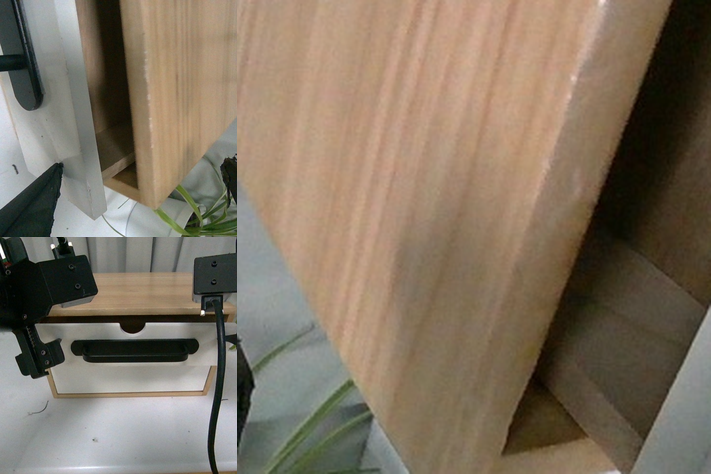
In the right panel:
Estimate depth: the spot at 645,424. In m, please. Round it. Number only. 0.13
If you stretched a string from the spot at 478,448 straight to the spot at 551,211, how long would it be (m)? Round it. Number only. 0.04
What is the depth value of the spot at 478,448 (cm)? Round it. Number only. 12
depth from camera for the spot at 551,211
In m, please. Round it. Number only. 0.10
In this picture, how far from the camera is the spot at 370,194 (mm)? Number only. 142
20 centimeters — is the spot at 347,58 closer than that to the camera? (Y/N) Y
